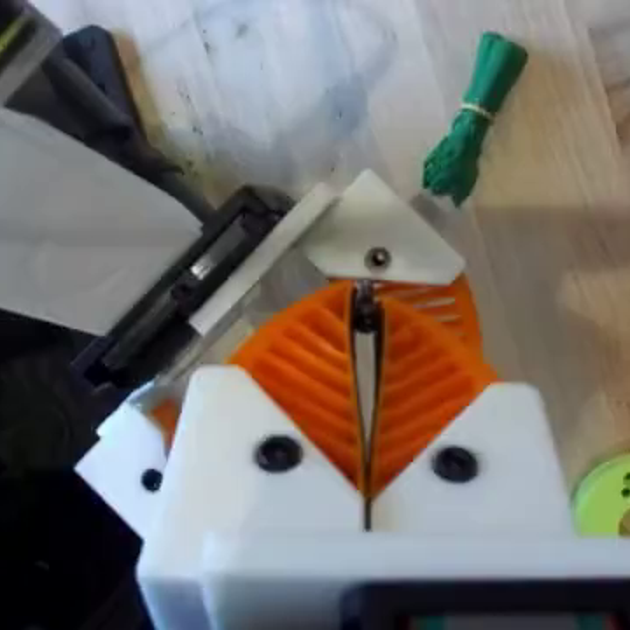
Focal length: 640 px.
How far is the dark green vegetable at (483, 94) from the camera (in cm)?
35.9
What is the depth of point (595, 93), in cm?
38.2
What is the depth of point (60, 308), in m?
0.220
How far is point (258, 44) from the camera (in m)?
0.416
